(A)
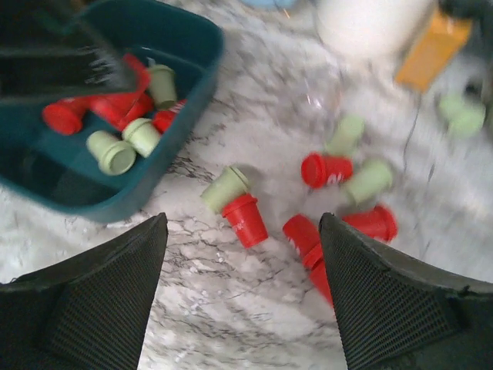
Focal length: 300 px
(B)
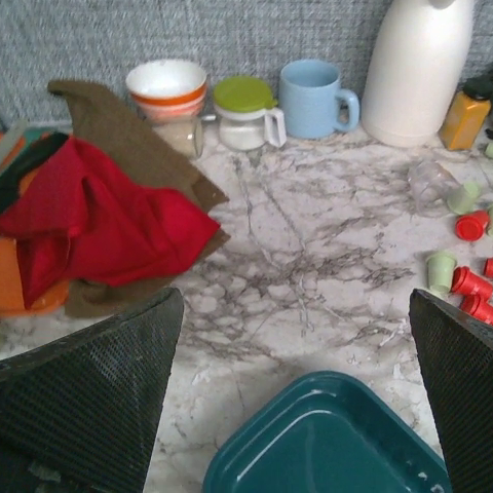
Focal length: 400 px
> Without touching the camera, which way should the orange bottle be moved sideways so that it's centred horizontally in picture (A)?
Left.
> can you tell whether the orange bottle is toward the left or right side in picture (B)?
Right.
